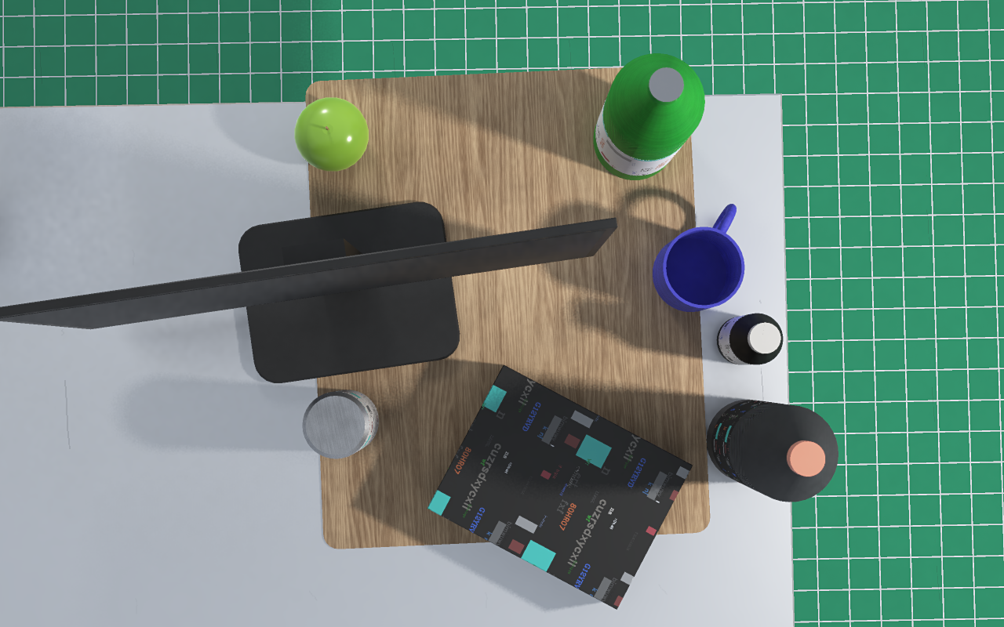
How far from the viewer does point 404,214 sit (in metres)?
1.585

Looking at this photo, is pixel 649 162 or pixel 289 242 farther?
pixel 289 242

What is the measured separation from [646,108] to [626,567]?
485 millimetres

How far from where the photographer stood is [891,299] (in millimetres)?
2328

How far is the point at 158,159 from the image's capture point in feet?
5.245

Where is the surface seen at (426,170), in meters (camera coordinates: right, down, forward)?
(-0.081, -0.153, 1.597)

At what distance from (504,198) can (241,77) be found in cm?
88.5

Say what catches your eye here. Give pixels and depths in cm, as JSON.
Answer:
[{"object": "mug", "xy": [700, 266], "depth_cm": 159.0}]

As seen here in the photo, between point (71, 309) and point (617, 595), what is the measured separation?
2.061 ft

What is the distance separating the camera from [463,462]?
5.009ft

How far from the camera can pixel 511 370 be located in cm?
153.0

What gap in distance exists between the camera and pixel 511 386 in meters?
1.530

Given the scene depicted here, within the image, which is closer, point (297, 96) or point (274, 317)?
point (274, 317)

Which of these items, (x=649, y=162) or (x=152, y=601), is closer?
(x=649, y=162)

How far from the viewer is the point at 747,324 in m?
1.473

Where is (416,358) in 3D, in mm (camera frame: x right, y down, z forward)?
(-91, 48, 1580)

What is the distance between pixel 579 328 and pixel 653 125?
320 mm

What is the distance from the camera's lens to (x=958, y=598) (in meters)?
2.312
